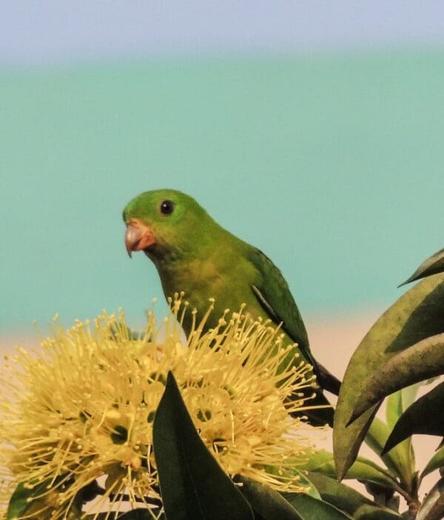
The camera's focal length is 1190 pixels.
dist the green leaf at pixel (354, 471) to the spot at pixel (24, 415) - 0.148 m.
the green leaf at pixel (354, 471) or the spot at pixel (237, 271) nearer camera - The green leaf at pixel (354, 471).
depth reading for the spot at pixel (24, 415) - 0.396 m.
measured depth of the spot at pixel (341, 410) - 0.401 m.
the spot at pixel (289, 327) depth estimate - 0.612 m.
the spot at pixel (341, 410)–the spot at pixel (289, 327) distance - 0.212 m.
